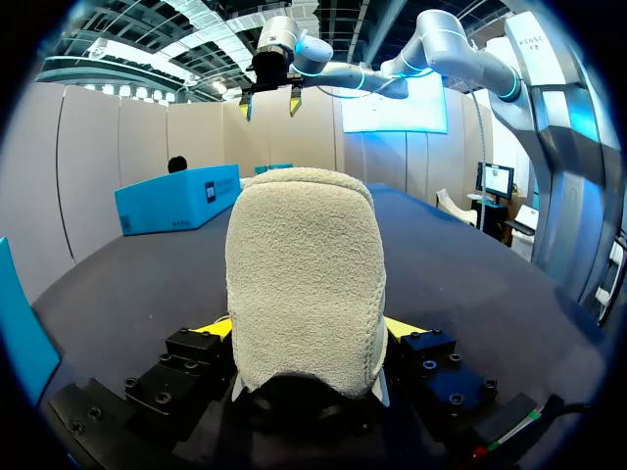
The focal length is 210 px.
Is point 479,294 out past 1 ft from the camera?
A. No
B. Yes
Answer: A.
distance point 149,170 and point 311,241
A. 4 ft
B. 17 ft
C. 35 ft
D. 9 ft
Answer: D.
As seen in the photo, which lies farther from the camera: point 348,109 or point 267,87?
A. point 348,109
B. point 267,87
Answer: A.
What is the distance between the camera and point 288,133?
A. 7 ft
B. 24 ft
C. 13 ft
Answer: A.
How far is point 416,126 from where the picture was taken?
A. 5 ft
B. 8 ft
Answer: A.
Point 311,241 and point 149,170: which is further from the camera?
A. point 149,170
B. point 311,241
Answer: A.
From point 267,87, how far is point 348,109?
A. 6 ft
B. 4 ft
Answer: A.
